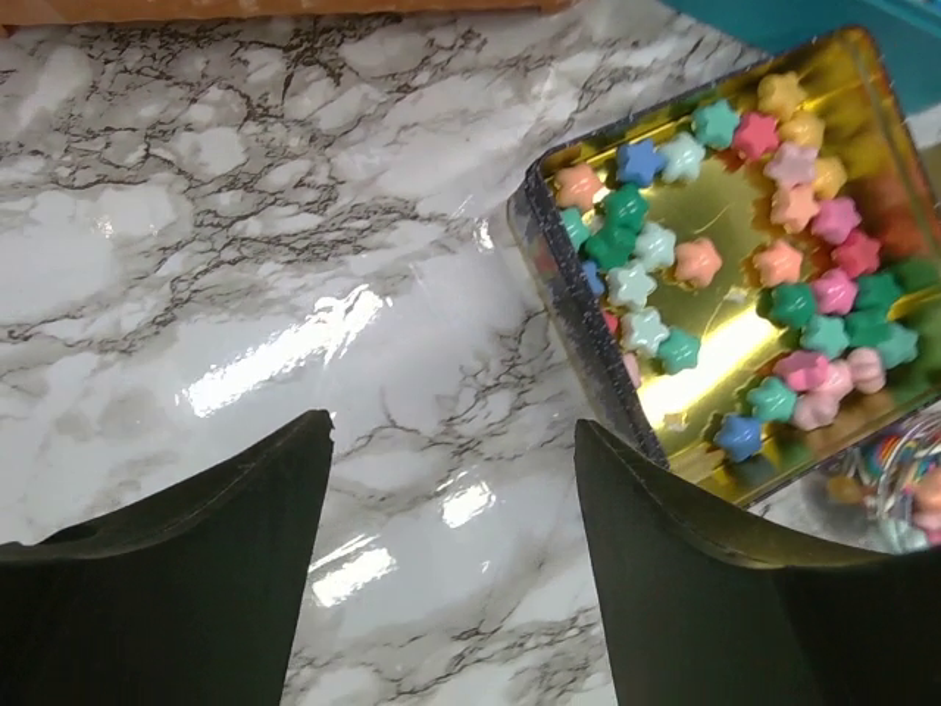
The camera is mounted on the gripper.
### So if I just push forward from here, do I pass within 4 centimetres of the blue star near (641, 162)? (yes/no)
no

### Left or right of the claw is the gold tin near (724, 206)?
right

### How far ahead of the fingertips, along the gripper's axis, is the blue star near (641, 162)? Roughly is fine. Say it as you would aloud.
sixteen centimetres

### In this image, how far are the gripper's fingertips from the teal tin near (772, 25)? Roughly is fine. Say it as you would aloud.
twenty-seven centimetres

